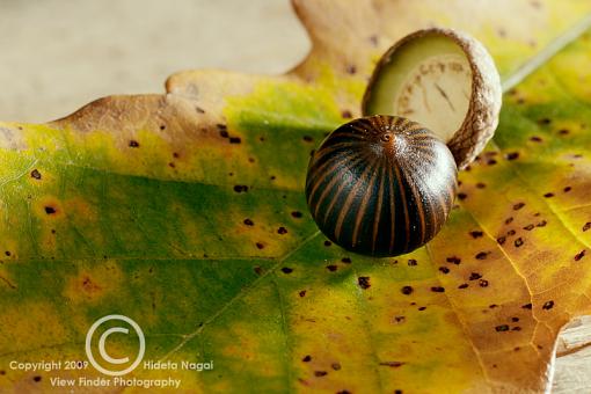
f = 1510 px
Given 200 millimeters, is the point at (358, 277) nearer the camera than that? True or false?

True.

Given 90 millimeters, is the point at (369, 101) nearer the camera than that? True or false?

False.

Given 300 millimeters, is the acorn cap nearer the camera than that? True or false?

True.

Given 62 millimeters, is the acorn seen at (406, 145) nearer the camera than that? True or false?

False.

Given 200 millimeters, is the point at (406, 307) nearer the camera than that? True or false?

True.

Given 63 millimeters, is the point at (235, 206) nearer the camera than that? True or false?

False.

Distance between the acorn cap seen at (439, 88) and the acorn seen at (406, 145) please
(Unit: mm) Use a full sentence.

The acorn cap seen at (439, 88) and the acorn seen at (406, 145) are 20 millimeters apart.

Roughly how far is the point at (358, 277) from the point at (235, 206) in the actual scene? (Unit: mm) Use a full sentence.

The vector from the point at (358, 277) to the point at (235, 206) has a length of 14 millimeters.

